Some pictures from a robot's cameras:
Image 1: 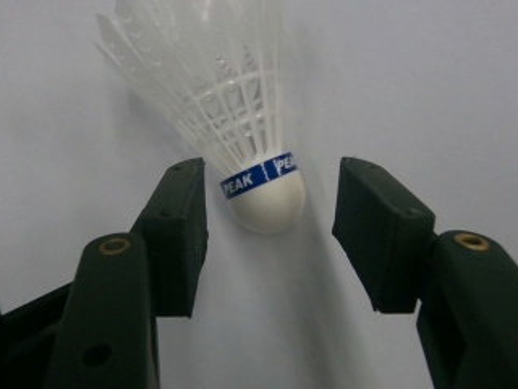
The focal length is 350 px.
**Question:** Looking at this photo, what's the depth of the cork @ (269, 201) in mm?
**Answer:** Approx. 109 mm

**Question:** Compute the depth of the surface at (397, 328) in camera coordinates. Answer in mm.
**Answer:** Approx. 121 mm

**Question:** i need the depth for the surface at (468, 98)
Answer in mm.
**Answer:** Approx. 145 mm

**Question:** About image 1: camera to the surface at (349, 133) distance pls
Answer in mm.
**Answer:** Approx. 140 mm

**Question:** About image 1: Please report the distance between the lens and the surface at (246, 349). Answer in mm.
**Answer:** Approx. 118 mm

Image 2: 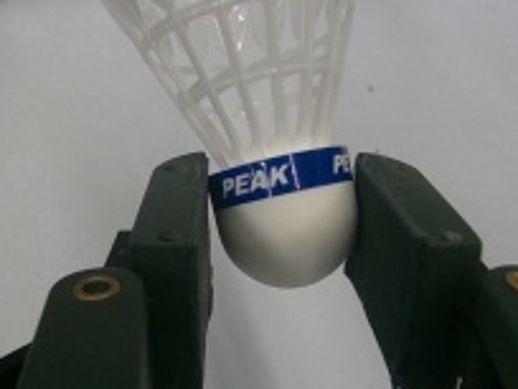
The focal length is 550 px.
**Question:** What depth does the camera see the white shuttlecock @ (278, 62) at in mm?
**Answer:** Approx. 87 mm

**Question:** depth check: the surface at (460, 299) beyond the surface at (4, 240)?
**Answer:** No

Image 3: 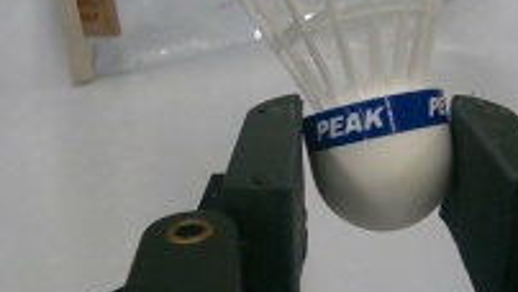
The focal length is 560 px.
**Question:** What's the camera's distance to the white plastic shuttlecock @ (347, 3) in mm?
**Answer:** Approx. 85 mm

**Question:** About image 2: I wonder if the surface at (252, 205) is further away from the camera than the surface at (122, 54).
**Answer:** No

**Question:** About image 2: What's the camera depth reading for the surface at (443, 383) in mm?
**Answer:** Approx. 83 mm

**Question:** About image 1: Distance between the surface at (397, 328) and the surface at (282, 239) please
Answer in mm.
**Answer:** Approx. 49 mm

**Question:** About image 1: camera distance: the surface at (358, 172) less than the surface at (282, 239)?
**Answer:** Yes

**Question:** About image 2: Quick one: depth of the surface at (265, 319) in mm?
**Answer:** Approx. 183 mm

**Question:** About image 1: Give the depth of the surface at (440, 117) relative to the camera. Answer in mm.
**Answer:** Approx. 142 mm

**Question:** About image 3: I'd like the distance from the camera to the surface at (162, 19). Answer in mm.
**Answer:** Approx. 340 mm

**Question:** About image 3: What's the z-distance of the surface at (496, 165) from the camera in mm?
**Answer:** Approx. 78 mm

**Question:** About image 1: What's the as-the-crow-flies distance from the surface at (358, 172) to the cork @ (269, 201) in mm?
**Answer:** Approx. 29 mm

